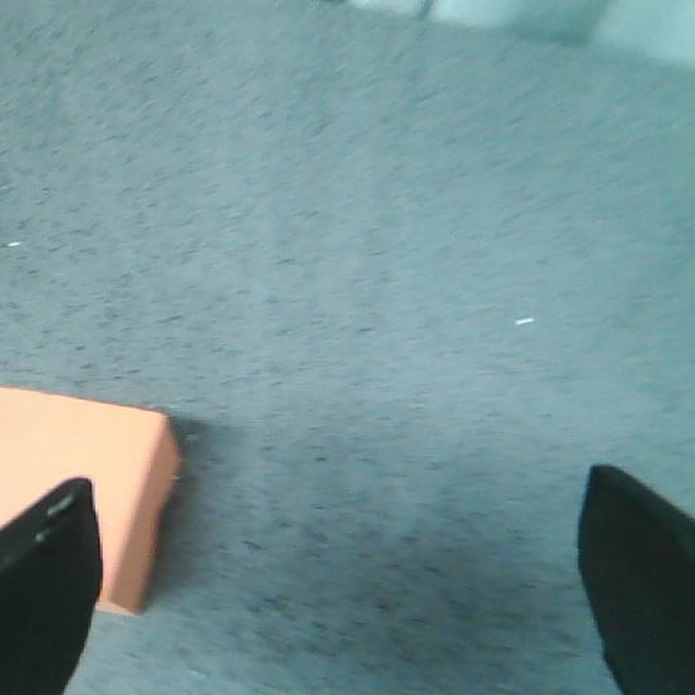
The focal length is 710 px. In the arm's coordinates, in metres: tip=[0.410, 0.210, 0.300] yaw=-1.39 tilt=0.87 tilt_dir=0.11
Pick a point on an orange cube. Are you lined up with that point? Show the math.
Orange cube: at (32, 440)
Where the gripper would land if it went straight down: (320, 646)
Error right in the picture ~ -0.097 m
Error up in the picture ~ 0.056 m
Picture right, in the arm's axes = (cos(yaw), sin(yaw)) = (cos(-1.39), sin(-1.39)) = (0.180, -0.984)
Picture up, in the arm's axes = (-sin(yaw), cos(yaw)) = (0.984, 0.180)
Move = error right * picture right + error up * picture up = -0.097 * (0.180, -0.984) + 0.056 * (0.984, 0.180) = (0.038, 0.106) m
Goal = tip + move = (0.410, 0.210) + (0.038, 0.106) = (0.448, 0.316) m
Length of the move = sqrt(0.038**2 + 0.106**2) = 0.113 m
Lined up (within 0.02 m)? 0.113 >= 0.02, so no
